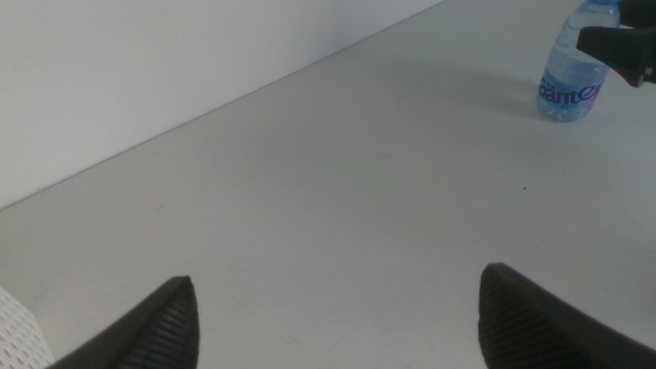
For a straight-on approach to the dustbin at (18, 333), what lateral and vertical repositioning does the gripper need first?
left by 27.3 cm and down by 19.4 cm
In the approach direction, what's the distance between the fingertips and the dustbin at (18, 333)?
approximately 23.2 cm
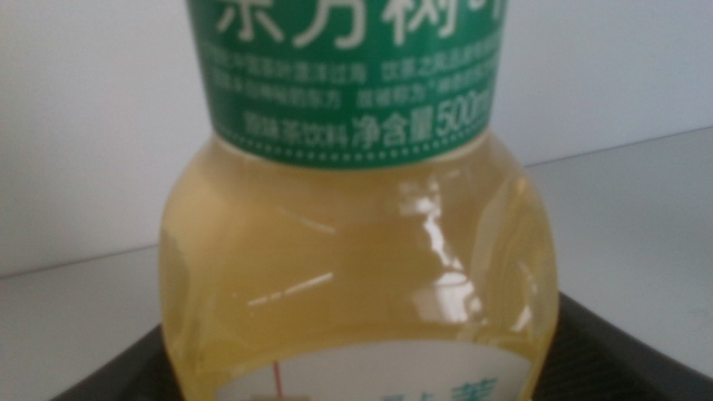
In the approach direction, what's the distance between the fingertips and the bottle at (357, 256)?
approximately 16.5 cm
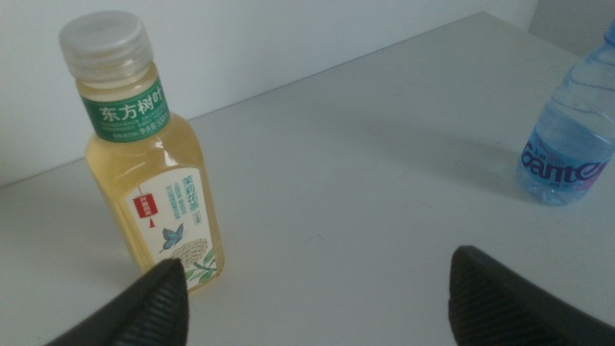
In the approach direction, what's the distance between the fingertips and the tea bottle at (154, 164)?
approximately 13.2 cm
